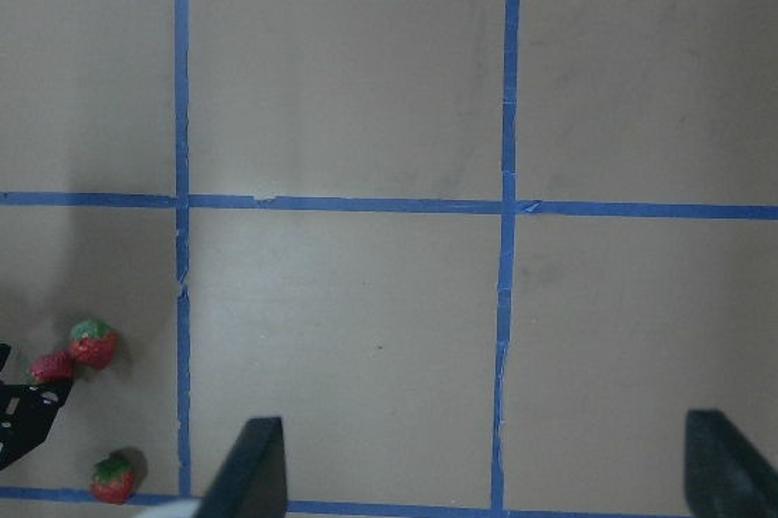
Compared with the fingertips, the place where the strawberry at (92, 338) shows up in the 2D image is higher.
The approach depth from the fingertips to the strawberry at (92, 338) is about 31 cm.
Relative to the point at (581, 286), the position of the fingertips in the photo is lower.
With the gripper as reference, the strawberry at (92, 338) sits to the left.
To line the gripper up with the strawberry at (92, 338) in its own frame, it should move 26 cm to the left and 8 cm down.
